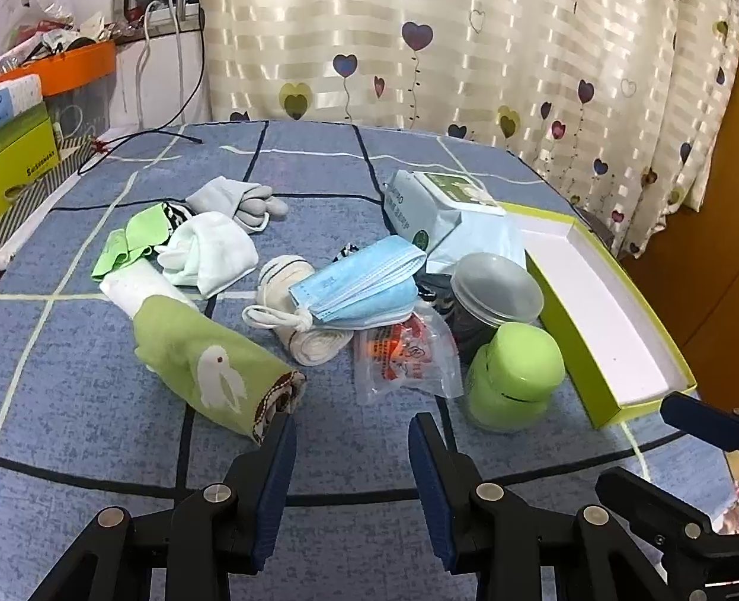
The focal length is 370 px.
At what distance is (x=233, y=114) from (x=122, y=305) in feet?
1.633

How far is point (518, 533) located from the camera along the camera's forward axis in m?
0.060

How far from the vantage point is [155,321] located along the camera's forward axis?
7.42 inches

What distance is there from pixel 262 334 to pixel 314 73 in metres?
0.550

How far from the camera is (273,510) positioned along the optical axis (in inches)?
3.02

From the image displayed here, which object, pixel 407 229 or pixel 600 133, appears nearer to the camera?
pixel 407 229

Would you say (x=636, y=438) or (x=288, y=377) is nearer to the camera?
(x=288, y=377)

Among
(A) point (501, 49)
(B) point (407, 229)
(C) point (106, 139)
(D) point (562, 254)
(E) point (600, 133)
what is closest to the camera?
(B) point (407, 229)

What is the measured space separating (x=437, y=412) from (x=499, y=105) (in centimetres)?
76.0

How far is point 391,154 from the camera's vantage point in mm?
551

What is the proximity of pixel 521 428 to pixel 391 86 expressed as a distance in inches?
27.71

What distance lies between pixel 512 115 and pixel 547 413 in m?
0.727

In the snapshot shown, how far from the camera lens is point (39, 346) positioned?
0.661 feet

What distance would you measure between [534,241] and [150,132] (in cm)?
66.6

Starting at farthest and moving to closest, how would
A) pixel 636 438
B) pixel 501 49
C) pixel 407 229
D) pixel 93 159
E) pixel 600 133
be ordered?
pixel 600 133 → pixel 501 49 → pixel 93 159 → pixel 407 229 → pixel 636 438

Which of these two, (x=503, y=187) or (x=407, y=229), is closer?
(x=407, y=229)

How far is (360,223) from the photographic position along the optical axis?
1.228 feet

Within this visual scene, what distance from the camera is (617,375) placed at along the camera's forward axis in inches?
11.14

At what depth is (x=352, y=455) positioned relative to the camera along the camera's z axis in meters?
0.199

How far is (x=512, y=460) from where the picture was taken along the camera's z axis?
0.212 m

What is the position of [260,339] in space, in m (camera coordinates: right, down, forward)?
(-0.077, 0.027, 0.250)

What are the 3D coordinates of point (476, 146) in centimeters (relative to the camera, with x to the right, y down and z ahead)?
(21.7, -31.3, 67.2)

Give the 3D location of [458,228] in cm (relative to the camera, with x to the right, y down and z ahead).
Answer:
(7.3, -5.9, 28.7)
